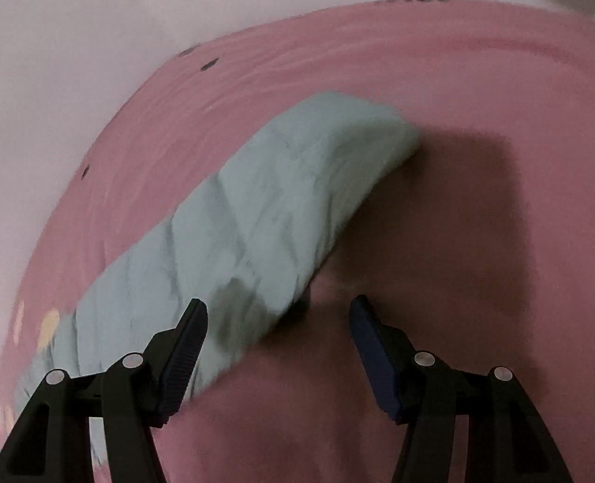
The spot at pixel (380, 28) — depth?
~23.3 centimeters
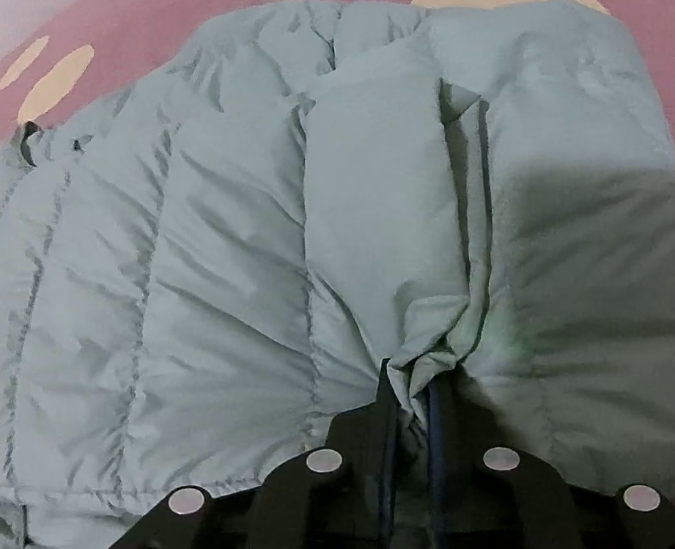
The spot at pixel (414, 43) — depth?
~15.5 centimeters
